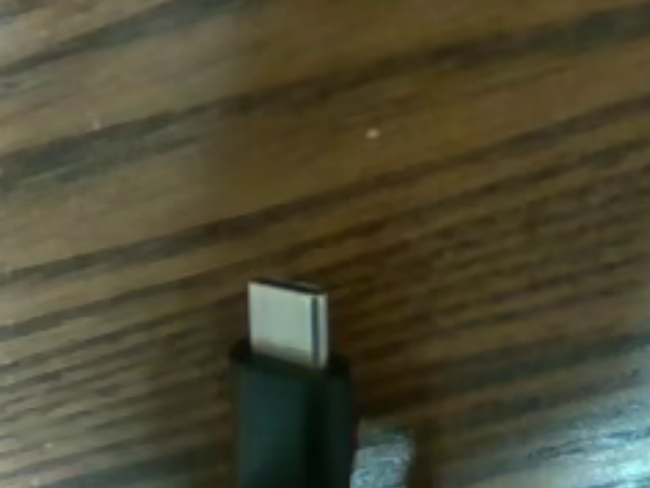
The distance between the camera and the spot at (574, 221) comes out to eight centimetres.
The distance between the camera and the spot at (640, 23) comes out to seven centimetres.
The spot at (378, 343) has a depth from the camera of nine centimetres.
Taking depth into account, the spot at (640, 23) and the spot at (378, 343) are four centimetres apart.
The depth of the spot at (180, 346) is nine centimetres.
Seen from the camera, the spot at (320, 56) lies at a depth of eight centimetres.
